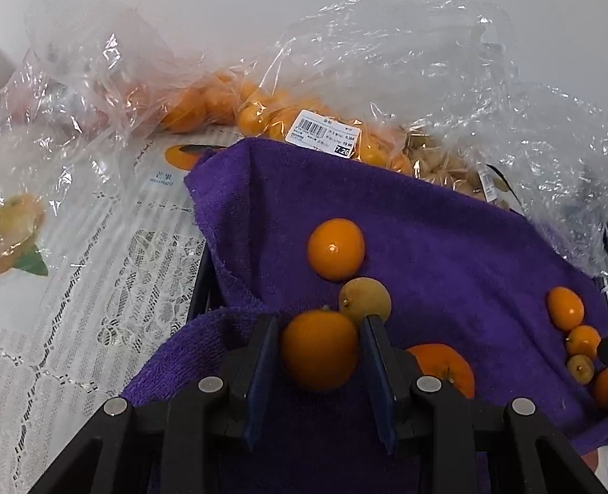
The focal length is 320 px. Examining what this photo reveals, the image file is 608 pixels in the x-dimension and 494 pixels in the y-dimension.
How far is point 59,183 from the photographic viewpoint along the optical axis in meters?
0.157

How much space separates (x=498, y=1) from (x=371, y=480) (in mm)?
472

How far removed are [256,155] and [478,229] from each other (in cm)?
18.9

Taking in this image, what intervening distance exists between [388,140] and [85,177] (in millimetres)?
247

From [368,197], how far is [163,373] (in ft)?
0.583

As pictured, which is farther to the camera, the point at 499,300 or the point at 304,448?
the point at 499,300

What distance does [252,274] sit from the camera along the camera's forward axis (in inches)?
6.33

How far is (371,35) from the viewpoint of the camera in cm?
26.0

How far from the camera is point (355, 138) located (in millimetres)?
262

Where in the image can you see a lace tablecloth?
(37, 324)

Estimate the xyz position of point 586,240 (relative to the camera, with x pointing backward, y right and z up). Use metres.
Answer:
(-0.247, 0.305, 0.005)

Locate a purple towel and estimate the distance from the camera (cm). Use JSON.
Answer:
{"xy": [455, 245], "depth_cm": 23.9}

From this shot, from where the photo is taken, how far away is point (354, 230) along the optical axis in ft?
0.568

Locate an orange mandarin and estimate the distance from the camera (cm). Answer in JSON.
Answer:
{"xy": [319, 356], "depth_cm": 11.1}

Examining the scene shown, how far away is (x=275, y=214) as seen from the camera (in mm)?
199

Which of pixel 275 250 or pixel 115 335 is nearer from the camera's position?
pixel 115 335

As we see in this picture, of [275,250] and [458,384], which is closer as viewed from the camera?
[458,384]

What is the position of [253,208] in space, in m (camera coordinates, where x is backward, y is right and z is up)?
(-0.184, -0.030, 0.022)

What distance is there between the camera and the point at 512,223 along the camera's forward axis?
9.58 inches

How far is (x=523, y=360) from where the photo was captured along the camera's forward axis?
0.171m
